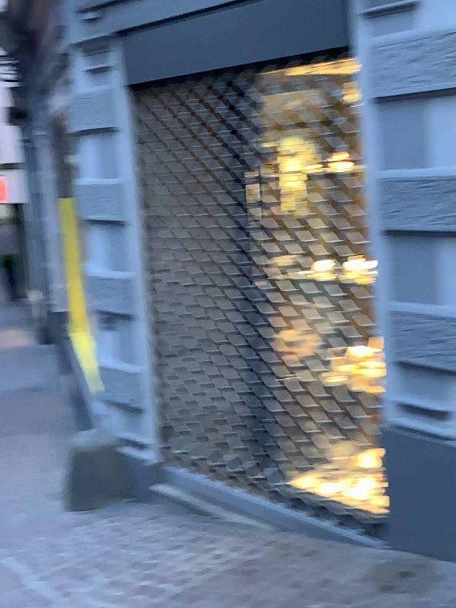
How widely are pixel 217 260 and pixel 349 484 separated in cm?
124

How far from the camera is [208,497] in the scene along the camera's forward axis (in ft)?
16.5

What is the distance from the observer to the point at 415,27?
11.5ft

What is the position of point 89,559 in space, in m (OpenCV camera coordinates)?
(-0.64, 1.17, 4.58)

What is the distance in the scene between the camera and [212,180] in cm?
460

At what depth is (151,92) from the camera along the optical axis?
4739 mm

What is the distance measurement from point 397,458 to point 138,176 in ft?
6.51

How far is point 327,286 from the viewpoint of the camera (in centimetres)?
443

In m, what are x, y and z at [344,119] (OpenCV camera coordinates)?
(0.53, -0.83, 4.16)

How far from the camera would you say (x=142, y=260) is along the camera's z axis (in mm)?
4983

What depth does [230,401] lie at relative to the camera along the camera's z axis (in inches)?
191

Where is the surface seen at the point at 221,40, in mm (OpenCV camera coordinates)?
(-35, -1258, 4391)

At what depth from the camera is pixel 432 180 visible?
3.56 meters

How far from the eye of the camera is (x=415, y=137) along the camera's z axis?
141 inches
